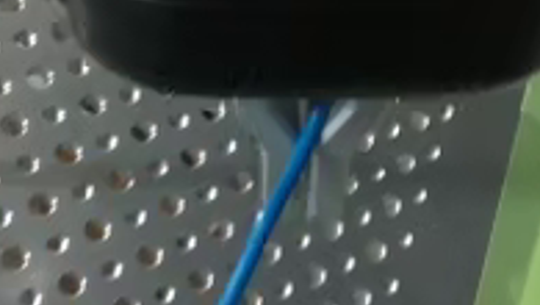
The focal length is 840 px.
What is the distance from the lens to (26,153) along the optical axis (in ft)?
0.911

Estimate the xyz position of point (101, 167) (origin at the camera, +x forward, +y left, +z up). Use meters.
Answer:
(0.287, 0.058, -0.005)

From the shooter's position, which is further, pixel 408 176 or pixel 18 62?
pixel 408 176

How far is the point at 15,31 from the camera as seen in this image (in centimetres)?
28.6

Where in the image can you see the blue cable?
(242, 270)

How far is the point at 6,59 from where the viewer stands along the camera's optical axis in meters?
0.282

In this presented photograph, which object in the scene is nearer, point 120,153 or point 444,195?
point 120,153

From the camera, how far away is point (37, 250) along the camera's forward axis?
272 mm

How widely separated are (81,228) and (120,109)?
0.146 ft

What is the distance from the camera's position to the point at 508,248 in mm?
347

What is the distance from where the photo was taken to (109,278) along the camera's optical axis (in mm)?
279

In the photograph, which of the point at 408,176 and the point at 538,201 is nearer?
the point at 408,176

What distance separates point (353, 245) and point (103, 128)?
103 millimetres

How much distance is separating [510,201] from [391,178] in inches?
2.23

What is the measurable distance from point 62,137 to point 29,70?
0.026 metres

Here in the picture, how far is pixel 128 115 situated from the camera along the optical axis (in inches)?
11.62

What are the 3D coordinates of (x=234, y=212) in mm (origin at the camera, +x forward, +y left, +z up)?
(303, 13, -22)

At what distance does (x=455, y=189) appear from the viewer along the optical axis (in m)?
0.343
